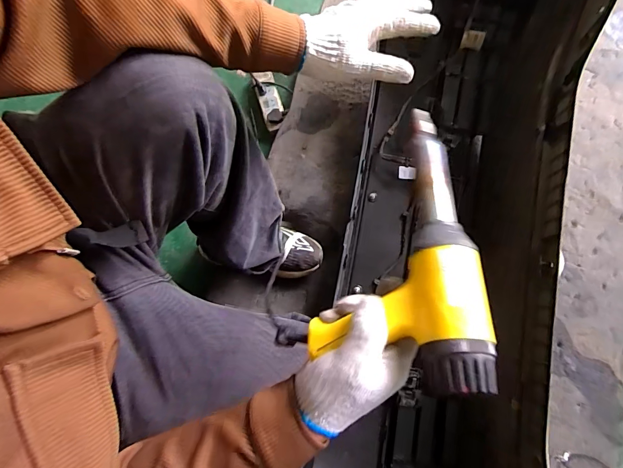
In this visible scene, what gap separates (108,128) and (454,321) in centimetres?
36.0

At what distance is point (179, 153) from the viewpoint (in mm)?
369

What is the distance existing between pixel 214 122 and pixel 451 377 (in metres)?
0.33

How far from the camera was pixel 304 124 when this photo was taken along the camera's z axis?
886 mm

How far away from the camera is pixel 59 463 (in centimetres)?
23.1

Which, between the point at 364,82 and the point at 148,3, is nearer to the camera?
the point at 148,3

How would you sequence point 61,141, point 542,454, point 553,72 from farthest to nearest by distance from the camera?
point 553,72 > point 542,454 > point 61,141

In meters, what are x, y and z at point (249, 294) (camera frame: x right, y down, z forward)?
(-0.141, 0.139, 0.803)

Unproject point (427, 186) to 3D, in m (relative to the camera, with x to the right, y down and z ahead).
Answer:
(0.119, -0.049, 0.359)

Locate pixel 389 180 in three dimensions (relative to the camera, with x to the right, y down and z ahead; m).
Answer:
(0.192, -0.131, 0.856)

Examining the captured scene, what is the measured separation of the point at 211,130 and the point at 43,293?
213 mm

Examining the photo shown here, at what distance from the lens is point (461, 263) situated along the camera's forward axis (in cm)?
30.7

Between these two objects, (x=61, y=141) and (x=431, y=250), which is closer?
(x=431, y=250)

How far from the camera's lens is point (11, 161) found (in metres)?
0.24

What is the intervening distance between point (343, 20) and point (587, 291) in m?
0.82

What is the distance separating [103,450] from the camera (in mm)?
269

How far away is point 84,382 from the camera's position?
0.26 meters

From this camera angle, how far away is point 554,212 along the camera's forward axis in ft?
2.00

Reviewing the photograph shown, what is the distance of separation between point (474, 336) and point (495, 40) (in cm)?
82.0

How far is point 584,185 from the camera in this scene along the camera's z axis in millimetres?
856

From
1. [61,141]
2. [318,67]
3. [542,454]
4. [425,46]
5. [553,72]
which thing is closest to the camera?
[61,141]

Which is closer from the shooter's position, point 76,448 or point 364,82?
point 76,448

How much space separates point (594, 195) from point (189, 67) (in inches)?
37.98
